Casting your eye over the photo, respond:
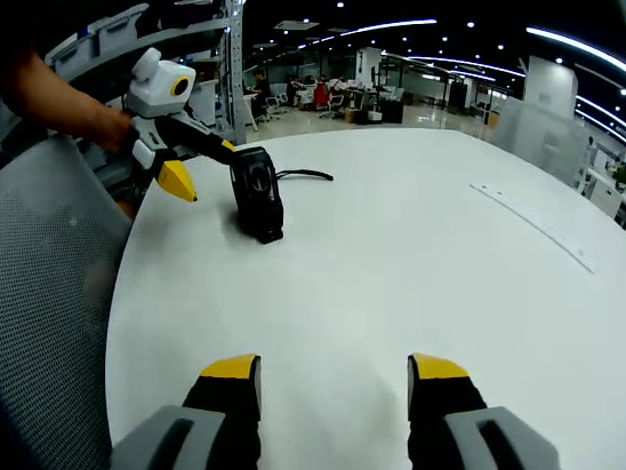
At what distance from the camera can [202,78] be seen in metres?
0.956

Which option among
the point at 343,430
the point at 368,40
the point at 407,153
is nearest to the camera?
the point at 343,430

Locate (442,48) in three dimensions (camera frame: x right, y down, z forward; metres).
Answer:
(3.195, -4.962, 4.212)

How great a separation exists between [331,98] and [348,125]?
107.2 cm

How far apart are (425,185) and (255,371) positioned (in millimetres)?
377

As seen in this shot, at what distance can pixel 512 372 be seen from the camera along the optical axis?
0.114 metres

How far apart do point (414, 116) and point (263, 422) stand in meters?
5.677

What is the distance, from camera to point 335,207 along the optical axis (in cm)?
31.0

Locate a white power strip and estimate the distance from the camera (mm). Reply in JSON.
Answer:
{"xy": [536, 225], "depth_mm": 271}

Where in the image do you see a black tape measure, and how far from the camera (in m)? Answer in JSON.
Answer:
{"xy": [257, 192], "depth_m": 0.246}

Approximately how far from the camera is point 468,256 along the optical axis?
225mm

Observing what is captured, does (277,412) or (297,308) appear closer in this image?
(277,412)

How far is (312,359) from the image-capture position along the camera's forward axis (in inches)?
5.91

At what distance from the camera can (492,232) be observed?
0.852 feet

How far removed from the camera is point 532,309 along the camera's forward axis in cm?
15.5

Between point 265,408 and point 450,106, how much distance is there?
22.090ft

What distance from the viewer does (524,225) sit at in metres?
0.272

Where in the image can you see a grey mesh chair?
(35, 303)

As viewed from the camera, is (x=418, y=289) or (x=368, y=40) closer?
(x=418, y=289)

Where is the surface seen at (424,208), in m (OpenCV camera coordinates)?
(0.153, -0.037, 0.307)
